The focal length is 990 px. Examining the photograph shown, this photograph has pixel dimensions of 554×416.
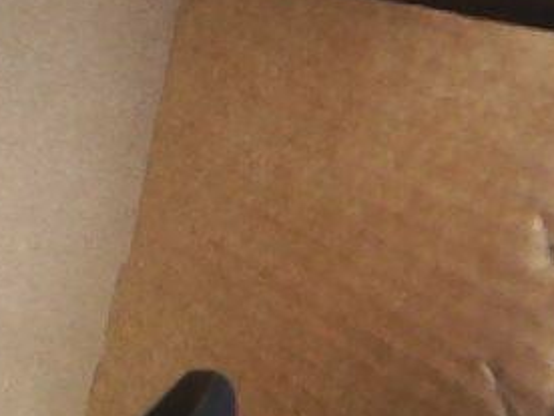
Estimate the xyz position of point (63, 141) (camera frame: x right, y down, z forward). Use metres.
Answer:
(-0.048, -0.015, 0.231)

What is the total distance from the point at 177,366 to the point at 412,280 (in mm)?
73

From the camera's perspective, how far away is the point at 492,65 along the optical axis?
0.127 m

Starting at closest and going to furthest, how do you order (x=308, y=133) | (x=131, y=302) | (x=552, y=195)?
(x=552, y=195), (x=308, y=133), (x=131, y=302)

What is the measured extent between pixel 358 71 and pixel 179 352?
0.072 meters

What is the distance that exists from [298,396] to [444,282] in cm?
3.7

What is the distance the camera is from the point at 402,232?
0.455 ft

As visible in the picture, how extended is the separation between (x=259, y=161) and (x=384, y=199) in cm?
3.9

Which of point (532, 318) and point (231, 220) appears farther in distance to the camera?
point (231, 220)

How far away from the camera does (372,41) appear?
14.9 cm

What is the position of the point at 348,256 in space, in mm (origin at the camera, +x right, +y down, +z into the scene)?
(11, 7, 149)

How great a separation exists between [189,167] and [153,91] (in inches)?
1.20

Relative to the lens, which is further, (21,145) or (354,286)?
(21,145)

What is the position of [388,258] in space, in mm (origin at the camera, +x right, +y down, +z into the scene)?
(16, 7, 141)

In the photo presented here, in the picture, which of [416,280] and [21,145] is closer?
[416,280]

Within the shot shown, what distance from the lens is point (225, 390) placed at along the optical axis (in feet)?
0.370

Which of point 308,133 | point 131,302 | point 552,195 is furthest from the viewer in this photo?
point 131,302

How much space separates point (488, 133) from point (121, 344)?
4.77 inches

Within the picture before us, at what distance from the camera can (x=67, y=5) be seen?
22.7 cm

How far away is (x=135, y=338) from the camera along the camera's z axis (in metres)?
0.217

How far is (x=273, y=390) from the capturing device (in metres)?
0.162

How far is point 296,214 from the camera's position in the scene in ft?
0.535

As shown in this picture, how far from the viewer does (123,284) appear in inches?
8.96
